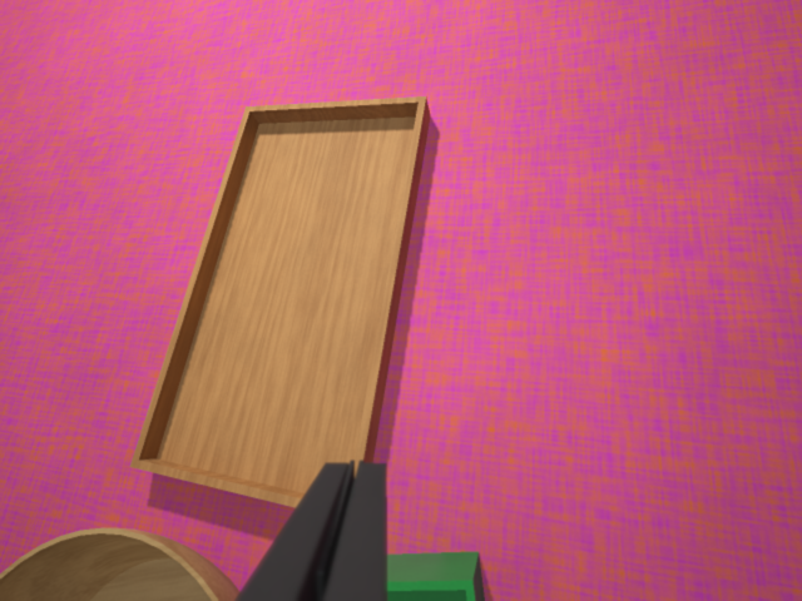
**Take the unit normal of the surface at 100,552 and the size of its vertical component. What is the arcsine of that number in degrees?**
28°

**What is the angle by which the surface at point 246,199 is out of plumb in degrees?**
90°

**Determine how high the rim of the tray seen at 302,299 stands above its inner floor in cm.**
1.0 centimetres

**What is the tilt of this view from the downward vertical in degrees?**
23°

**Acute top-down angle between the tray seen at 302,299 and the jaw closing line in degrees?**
81°

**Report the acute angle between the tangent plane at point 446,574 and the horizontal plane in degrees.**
90°

